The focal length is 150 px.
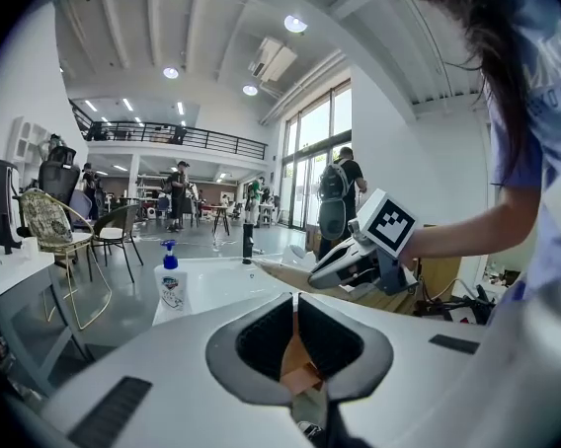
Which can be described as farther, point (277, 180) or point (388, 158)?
point (277, 180)

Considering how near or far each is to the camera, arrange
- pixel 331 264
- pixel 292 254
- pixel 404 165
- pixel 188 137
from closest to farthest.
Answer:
pixel 331 264 → pixel 292 254 → pixel 404 165 → pixel 188 137

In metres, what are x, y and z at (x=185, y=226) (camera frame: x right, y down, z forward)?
(-2.584, 0.078, 3.756)

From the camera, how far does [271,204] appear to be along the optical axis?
467.7cm

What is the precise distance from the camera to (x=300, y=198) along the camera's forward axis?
460.7cm

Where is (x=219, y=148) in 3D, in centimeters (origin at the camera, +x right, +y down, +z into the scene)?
(-232.4, -280.8, 511.1)

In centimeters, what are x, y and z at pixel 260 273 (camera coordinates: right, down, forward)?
(-8.8, 21.4, 62.7)

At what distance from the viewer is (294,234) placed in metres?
4.019

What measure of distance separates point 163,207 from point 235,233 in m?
2.988

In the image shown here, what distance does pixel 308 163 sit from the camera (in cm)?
428.8

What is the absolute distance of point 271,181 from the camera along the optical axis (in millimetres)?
5552

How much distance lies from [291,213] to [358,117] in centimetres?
330.6

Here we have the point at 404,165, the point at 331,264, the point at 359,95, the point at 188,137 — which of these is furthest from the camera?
the point at 188,137

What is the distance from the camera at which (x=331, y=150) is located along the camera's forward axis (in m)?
3.489

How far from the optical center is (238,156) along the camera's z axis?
17.847ft

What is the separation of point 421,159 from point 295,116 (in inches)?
183.75

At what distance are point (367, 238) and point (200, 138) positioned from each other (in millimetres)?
6318

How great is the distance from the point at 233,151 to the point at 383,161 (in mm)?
5185

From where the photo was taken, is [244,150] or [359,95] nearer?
[359,95]

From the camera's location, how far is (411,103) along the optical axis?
52.47 inches

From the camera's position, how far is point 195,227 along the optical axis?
12.193ft

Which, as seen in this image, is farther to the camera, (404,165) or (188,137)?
(188,137)

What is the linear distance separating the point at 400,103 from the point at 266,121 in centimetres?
530.3
